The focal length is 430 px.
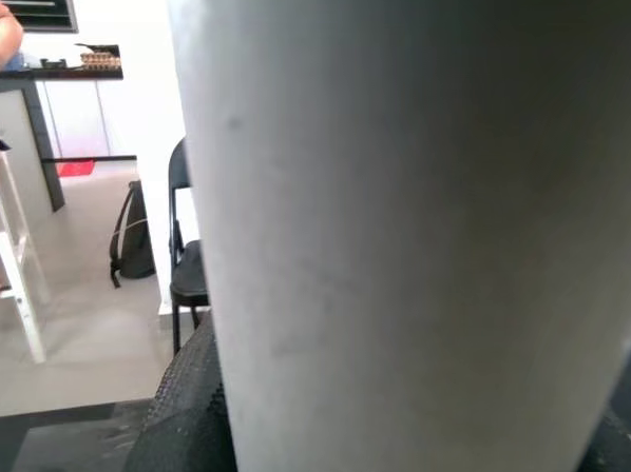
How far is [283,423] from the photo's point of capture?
6.3 cm

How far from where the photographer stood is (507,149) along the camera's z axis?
0.045 m

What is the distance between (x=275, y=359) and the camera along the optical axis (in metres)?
0.060

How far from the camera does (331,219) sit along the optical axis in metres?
0.051

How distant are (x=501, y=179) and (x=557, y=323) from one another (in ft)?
0.067

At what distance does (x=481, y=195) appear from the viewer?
0.047m

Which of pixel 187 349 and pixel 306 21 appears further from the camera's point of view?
pixel 187 349

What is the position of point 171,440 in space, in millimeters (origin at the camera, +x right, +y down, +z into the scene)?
(-20, 29, 62)

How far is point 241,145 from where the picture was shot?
5.2cm

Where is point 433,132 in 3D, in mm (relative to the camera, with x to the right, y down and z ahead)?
(12, -11, 45)

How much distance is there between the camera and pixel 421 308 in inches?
2.06

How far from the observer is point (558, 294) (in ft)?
0.166

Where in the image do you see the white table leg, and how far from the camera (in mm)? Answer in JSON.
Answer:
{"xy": [422, 233], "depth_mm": 49}

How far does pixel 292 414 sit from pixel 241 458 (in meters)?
0.013

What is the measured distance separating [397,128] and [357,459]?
4.7 centimetres
